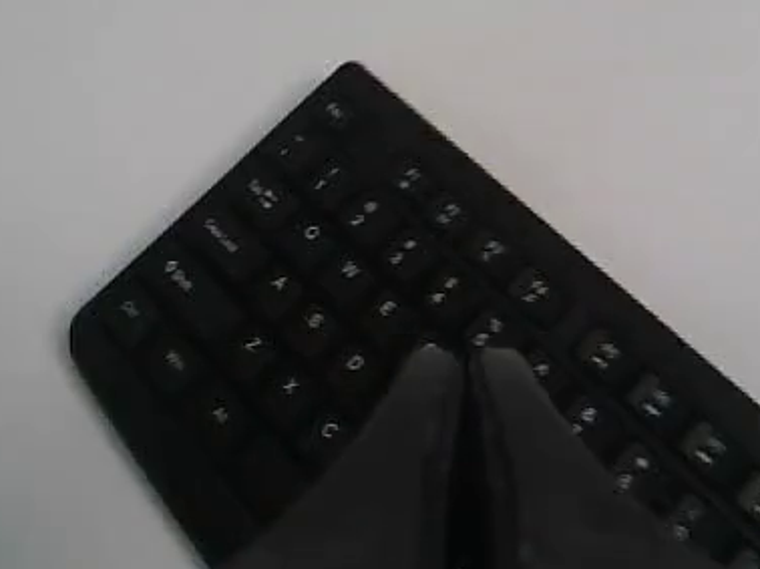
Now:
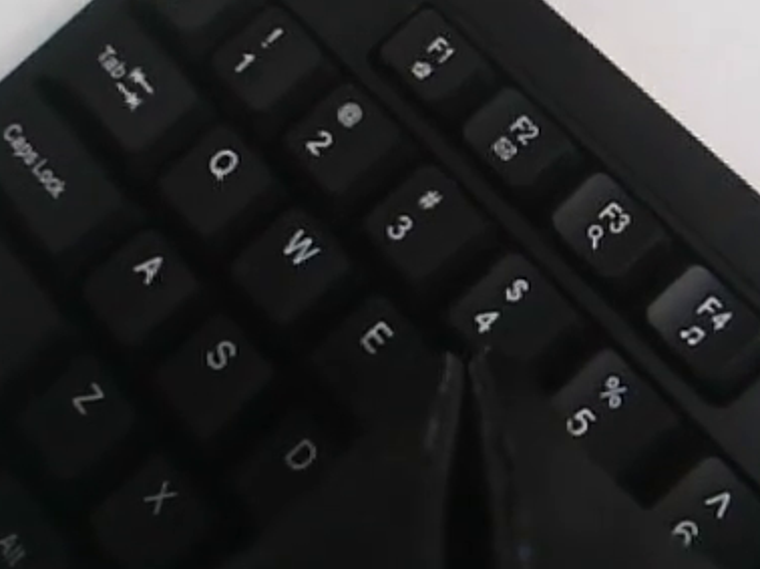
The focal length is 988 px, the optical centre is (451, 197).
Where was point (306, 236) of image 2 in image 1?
[353, 264]
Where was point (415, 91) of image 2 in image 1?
[402, 195]
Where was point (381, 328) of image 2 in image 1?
[389, 304]
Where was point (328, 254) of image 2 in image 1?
[364, 272]
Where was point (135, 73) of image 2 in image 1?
[268, 192]
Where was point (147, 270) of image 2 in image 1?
[278, 284]
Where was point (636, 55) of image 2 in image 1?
[514, 174]
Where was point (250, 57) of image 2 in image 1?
[322, 181]
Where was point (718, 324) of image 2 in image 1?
[540, 292]
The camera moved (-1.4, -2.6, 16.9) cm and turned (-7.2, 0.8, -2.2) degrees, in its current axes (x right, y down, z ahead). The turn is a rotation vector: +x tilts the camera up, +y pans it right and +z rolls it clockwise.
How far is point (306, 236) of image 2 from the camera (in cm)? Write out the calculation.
In image 1: (353, 264)
Lens distortion: small
With the camera's turn undone = (353, 264) rotated by (7.2, -0.8, 2.2) degrees = (339, 136)
Parallax in y = 136 - 236 = -100 px
Pixels from centre = 136 - 197 = -61 px
Depth = (focal length * move down - pixels from centre * move ahead) / parallax = (988 * (-2.6) - (-61) * 16.9) / (-100) = (-2568.8 - (-1030.9)) / (-100) = -1537.9 / (-100) = 15.4 cm
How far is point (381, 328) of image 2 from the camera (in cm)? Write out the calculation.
In image 1: (389, 304)
Lens distortion: small
With the camera's turn undone = (389, 304) rotated by (7.2, -0.8, 2.2) degrees = (374, 177)
Parallax in y = 177 - 328 = -151 px
Pixels from centre = 177 - 197 = -20 px
Depth = (focal length * move down - pixels from centre * move ahead) / parallax = (988 * (-2.6) - (-20) * 16.9) / (-151) = (-2568.8 - (-338)) / (-151) = -2230.8 / (-151) = 14.8 cm
